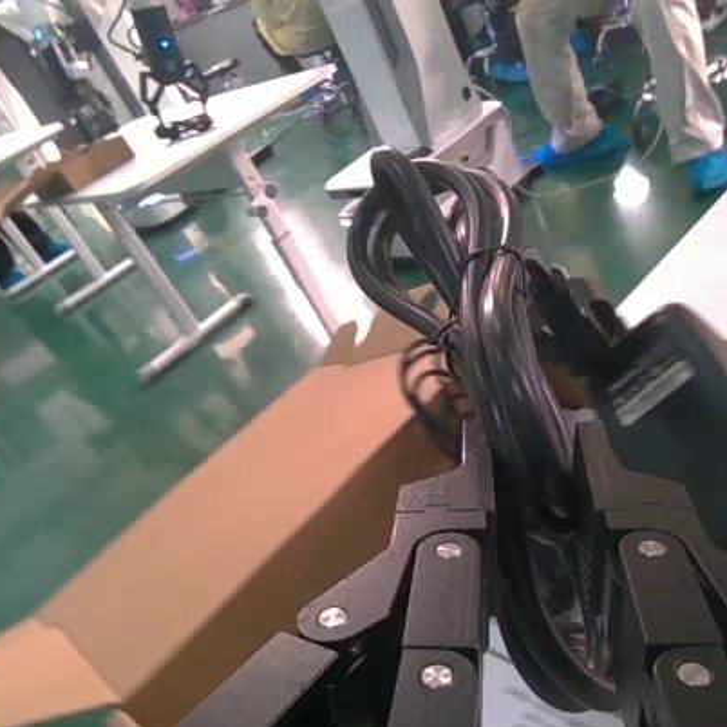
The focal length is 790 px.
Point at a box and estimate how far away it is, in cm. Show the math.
Location: (107, 154)
Endpoints: (35, 191), (127, 145)
Apparent size = sqrt((127 - 35)**2 + (191 - 145)**2) = 103 px
Actual size ~ 23.2 cm
Distance = focal length * actual size / apparent size = 790 * 23.2 / 103 = 177.9 cm
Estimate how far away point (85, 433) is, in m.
2.525
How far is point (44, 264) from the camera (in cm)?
440.5
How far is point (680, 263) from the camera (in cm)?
46.1
